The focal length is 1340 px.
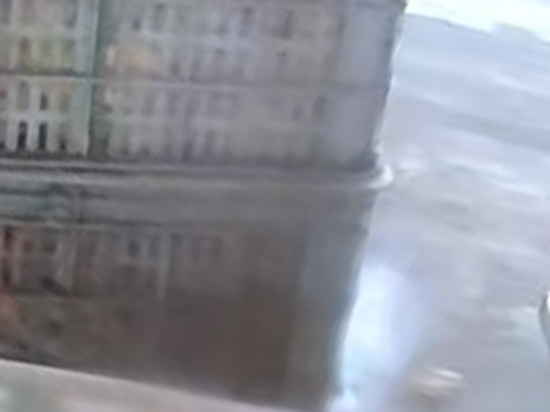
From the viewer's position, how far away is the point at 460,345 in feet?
5.101

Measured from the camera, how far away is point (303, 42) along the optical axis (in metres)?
1.136

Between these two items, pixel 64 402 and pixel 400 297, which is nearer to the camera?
pixel 64 402

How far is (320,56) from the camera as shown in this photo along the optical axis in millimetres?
1146

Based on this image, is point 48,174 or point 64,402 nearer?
point 64,402

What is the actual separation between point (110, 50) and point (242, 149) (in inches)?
6.02

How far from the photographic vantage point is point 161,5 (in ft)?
3.590

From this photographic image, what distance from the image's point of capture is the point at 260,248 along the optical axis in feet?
3.838

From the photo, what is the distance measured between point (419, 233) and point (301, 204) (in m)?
0.630

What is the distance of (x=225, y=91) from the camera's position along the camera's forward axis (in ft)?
3.683

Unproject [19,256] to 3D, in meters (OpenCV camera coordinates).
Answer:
(-0.219, 0.045, 1.148)

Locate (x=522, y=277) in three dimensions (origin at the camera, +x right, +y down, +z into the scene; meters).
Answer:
(0.292, 0.084, 1.708)

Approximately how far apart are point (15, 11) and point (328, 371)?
416mm

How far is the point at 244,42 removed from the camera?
44.44 inches

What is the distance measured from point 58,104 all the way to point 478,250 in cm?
79.7

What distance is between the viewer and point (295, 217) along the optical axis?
1.177 meters

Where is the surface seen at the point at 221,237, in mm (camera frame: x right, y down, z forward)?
(-46, 27, 1164)

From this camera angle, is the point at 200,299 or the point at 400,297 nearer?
the point at 200,299

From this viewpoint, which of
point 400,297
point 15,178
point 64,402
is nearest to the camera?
point 64,402

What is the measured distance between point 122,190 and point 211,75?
0.123m

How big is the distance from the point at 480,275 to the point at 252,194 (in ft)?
2.037

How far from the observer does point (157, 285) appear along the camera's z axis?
3.865ft

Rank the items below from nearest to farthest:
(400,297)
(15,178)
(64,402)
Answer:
(64,402) → (15,178) → (400,297)
